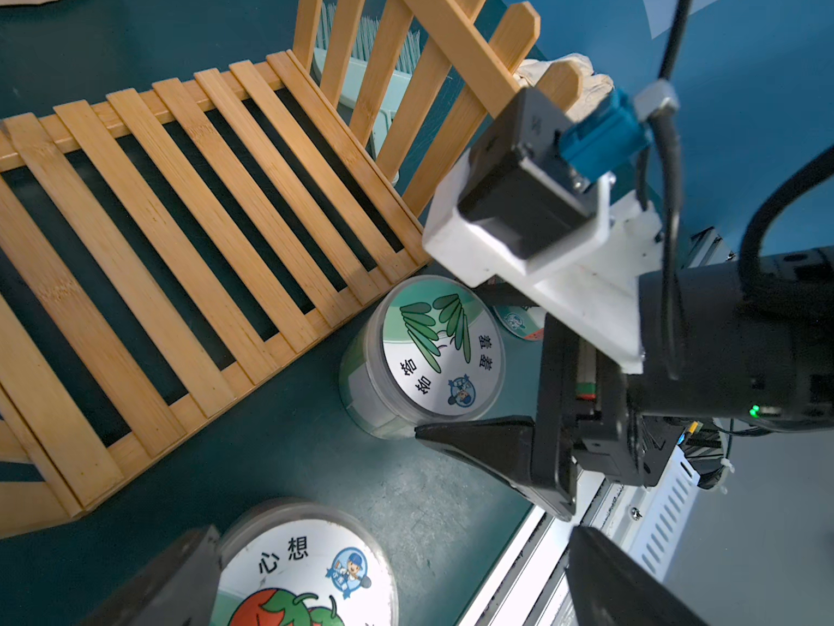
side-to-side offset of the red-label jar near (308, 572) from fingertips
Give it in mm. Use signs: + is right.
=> -34
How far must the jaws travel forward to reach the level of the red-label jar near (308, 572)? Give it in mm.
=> 28
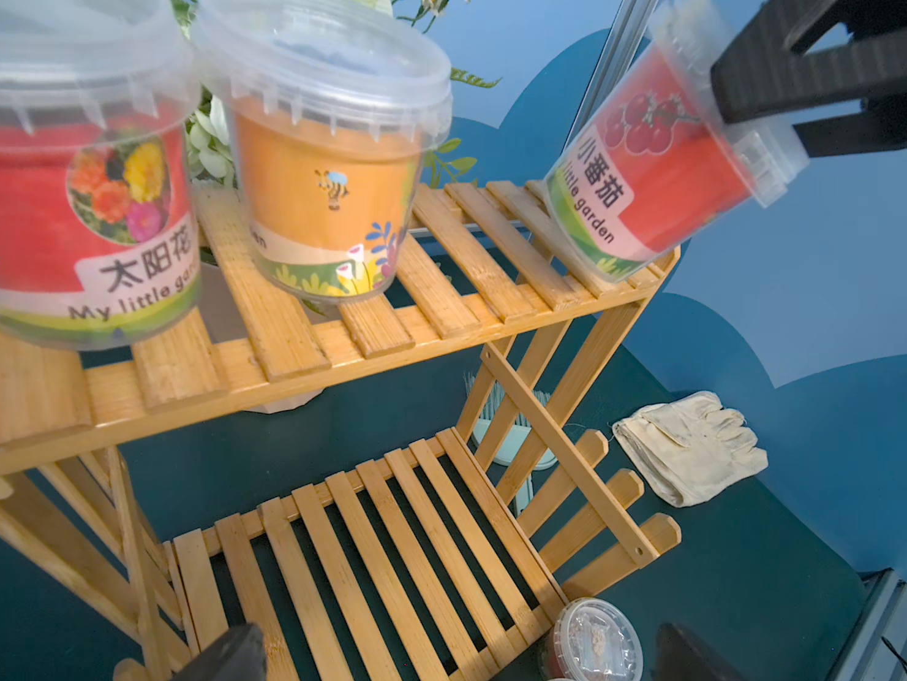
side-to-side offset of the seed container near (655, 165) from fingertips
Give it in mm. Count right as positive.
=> 65
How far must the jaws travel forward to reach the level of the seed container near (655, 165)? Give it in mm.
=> 91
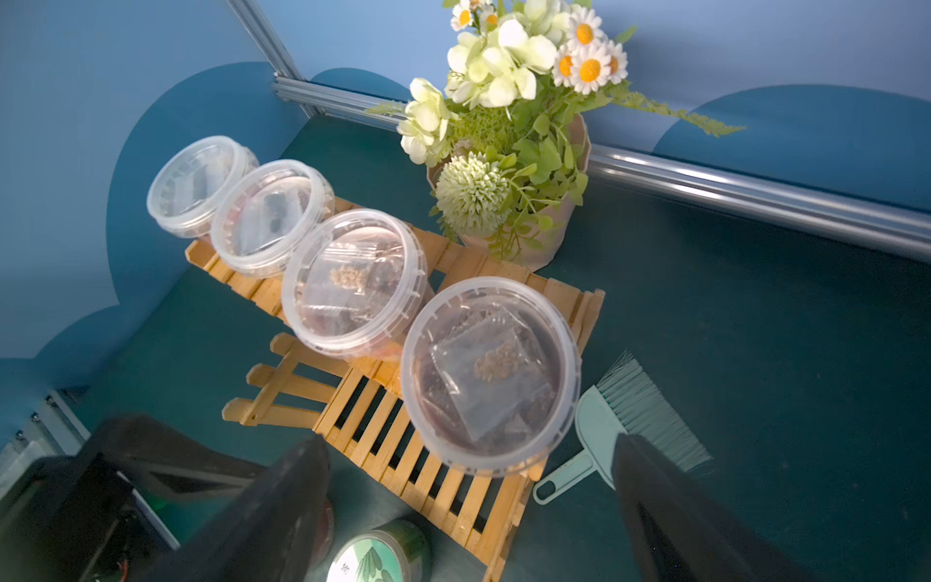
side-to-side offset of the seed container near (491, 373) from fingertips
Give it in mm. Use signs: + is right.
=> 9
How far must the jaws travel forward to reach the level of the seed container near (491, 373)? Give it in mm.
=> 35
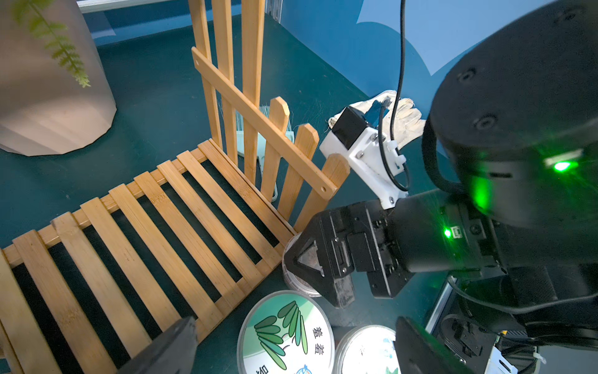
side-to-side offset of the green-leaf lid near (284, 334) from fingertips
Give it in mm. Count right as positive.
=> -9
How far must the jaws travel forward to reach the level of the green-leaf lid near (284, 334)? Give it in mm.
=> 49
